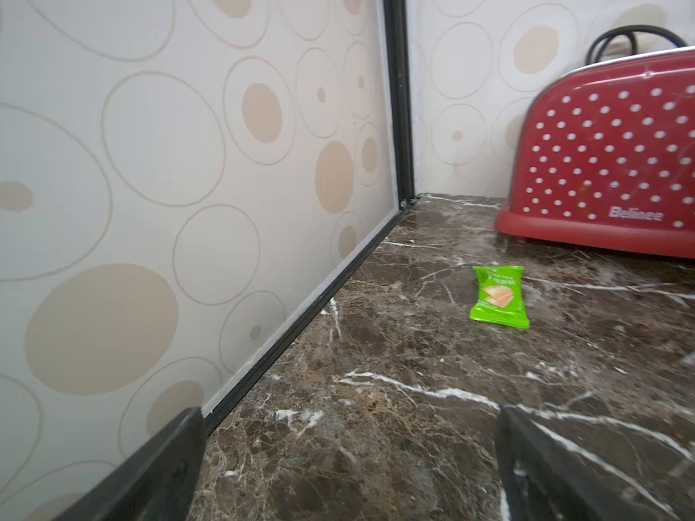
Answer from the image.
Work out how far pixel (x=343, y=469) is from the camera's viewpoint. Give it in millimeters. 219 millimeters.
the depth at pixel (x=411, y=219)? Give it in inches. 20.4 inches.
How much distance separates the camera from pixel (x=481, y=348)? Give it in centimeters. 28.1 centimeters.
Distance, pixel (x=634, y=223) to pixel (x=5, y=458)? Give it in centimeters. 59.9 centimeters.
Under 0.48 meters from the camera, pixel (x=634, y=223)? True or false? True.
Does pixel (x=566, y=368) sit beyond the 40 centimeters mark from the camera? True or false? False.
